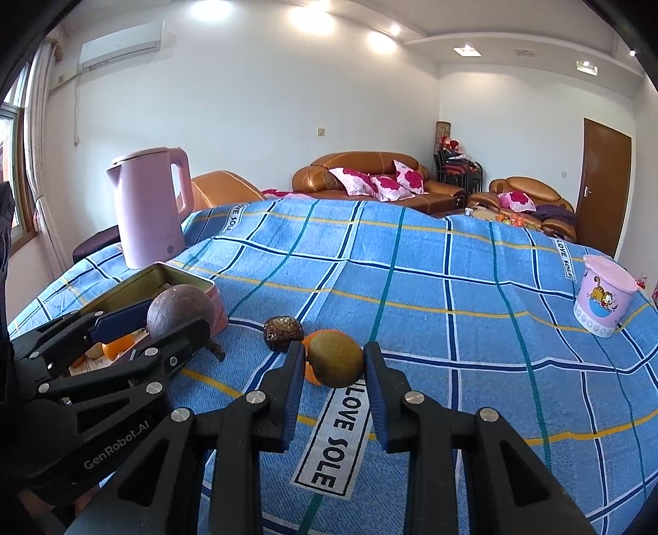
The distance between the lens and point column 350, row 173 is 223.4 centimetres.
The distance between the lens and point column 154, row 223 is 35.9 centimetres.
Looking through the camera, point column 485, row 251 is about 32.9 centimetres away.
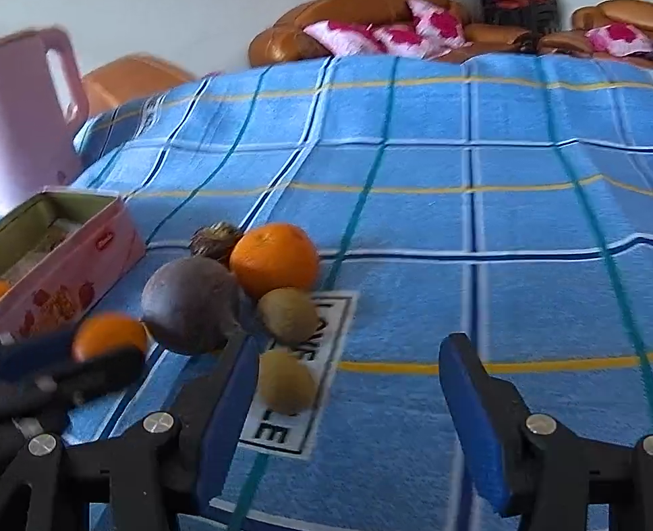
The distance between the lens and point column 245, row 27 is 229.6 centimetres.
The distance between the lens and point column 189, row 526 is 12.7 centimetres.
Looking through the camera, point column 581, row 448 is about 6.4 centimetres away.
